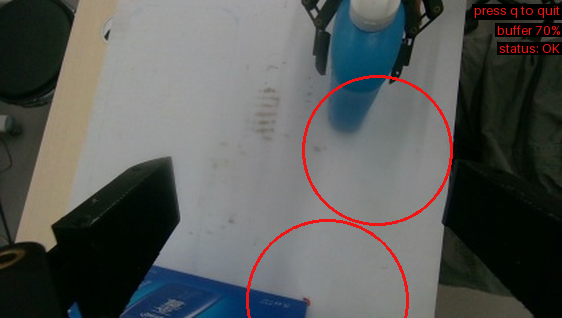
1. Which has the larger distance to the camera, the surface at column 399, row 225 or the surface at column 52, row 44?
Farther: the surface at column 52, row 44
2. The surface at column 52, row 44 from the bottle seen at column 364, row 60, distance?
About 0.909 m.
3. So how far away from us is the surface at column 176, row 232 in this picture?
It's roughly 0.383 m from the lens.
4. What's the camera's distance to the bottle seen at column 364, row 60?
I'd estimate 0.217 m.
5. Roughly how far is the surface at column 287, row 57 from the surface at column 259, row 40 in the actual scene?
Around 0.049 m, point to point.
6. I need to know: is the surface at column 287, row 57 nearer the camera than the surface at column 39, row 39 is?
yep
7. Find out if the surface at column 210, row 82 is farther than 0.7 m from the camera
nope
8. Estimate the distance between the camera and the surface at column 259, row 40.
The camera is 0.407 m from the surface at column 259, row 40.
